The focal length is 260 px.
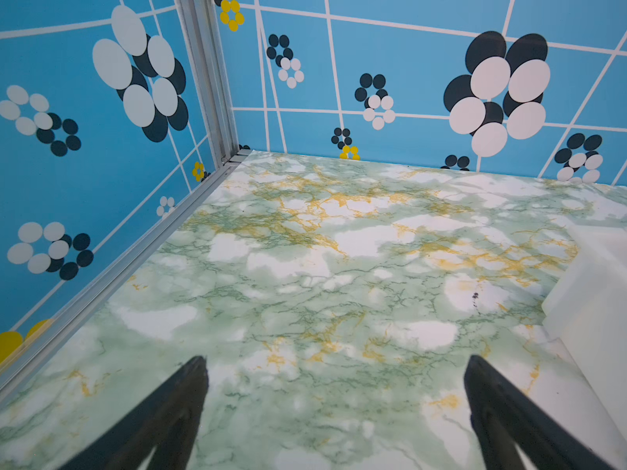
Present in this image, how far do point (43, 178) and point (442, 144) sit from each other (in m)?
0.516

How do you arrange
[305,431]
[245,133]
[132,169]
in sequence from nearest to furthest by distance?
1. [305,431]
2. [132,169]
3. [245,133]

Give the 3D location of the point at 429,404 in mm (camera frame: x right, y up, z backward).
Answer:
(78, -105, -176)

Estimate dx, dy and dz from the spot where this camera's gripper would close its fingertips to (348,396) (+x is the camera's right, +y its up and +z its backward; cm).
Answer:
(1.9, -5.7, -8.7)

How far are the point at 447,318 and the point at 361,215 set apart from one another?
15.3 centimetres

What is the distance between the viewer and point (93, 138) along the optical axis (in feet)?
0.947

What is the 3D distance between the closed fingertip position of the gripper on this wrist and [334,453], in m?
0.100

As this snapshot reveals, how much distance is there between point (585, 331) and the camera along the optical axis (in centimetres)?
17.5

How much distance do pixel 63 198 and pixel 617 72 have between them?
710mm

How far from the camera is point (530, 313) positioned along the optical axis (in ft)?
0.719

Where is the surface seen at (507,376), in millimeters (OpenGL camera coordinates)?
(140, -95, -185)

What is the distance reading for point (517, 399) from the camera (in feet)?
0.227

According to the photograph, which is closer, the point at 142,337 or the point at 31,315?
the point at 142,337

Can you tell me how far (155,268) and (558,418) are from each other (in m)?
0.345

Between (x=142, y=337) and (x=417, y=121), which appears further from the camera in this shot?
(x=417, y=121)

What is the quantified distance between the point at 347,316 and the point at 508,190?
0.321m

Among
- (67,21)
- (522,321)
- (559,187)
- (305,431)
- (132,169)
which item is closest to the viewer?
(305,431)

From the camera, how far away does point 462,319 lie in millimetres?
219

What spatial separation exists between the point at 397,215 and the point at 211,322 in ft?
0.773

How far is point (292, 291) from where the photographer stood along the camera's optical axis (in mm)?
250

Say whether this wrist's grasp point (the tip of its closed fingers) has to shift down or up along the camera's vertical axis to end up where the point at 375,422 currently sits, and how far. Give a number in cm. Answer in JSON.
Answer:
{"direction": "down", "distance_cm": 6.6}

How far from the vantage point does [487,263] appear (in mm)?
264

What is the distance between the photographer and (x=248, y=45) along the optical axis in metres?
0.406

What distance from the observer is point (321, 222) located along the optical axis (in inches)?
12.72

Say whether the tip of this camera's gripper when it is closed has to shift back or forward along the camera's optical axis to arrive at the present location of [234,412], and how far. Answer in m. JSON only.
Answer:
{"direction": "forward", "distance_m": 0.085}

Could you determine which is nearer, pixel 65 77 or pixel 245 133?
pixel 65 77

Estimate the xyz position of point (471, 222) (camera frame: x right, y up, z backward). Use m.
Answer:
(0.198, 0.015, -0.315)
